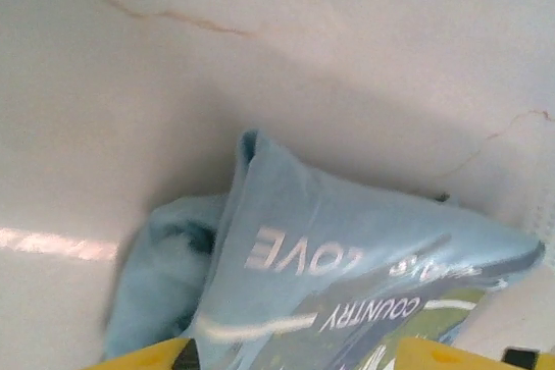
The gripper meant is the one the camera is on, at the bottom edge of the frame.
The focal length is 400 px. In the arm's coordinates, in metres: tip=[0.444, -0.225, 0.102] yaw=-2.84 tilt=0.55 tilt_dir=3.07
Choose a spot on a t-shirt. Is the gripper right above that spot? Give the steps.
T-shirt: at (309, 272)
Going straight down, the gripper lands at: (232, 260)
Error right in the picture ≈ 0.025 m
Error up in the picture ≈ -0.016 m
Picture right, in the arm's axes = (cos(yaw), sin(yaw)) = (cos(-2.84), sin(-2.84)) = (-0.955, -0.297)
Picture up, in the arm's axes = (-sin(yaw), cos(yaw)) = (0.297, -0.955)
Move = error right · picture right + error up · picture up = 0.025 · (-0.955, -0.297) + (-0.016) · (0.297, -0.955) = (-0.029, 0.008) m
Goal = tip + move = (0.444, -0.225) + (-0.029, 0.008) = (0.415, -0.217) m
Distance to move = √((-0.029)² + 0.008²) = 0.030 m
Lined up (within 0.02 m)? 0.030 ≥ 0.02, so no
